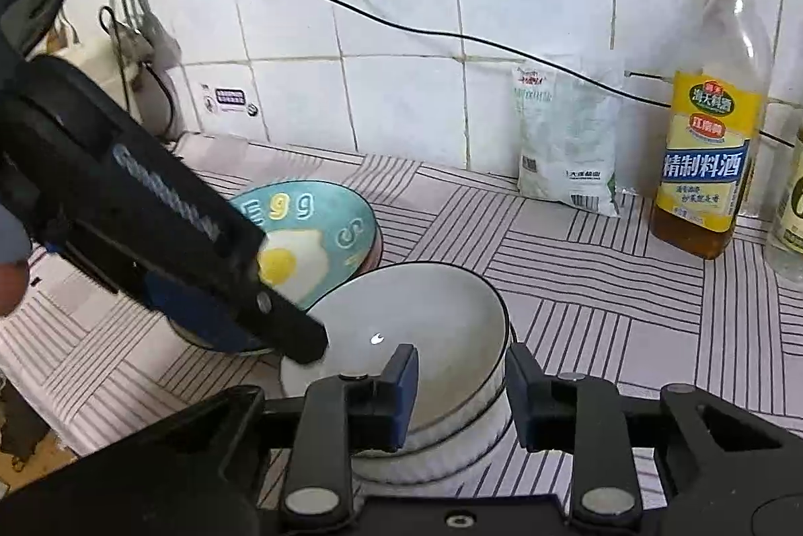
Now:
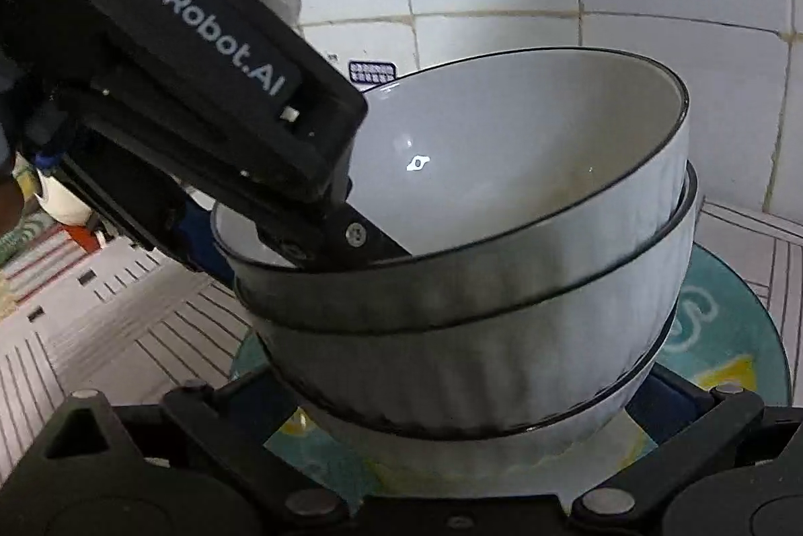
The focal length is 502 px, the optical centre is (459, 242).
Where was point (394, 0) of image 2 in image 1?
[237, 49]
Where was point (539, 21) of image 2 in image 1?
[319, 62]
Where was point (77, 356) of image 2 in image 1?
[71, 297]
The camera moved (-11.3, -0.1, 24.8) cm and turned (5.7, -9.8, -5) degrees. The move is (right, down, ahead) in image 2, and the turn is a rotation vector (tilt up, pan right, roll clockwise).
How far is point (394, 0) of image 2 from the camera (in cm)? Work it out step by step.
Match in image 1: (237, 49)
Lens distortion: too large to triangulate
Estimated depth ≈ 41.0 cm
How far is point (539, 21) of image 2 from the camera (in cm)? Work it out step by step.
Match in image 1: (319, 62)
Lens distortion: too large to triangulate
Estimated depth ≈ 35.1 cm
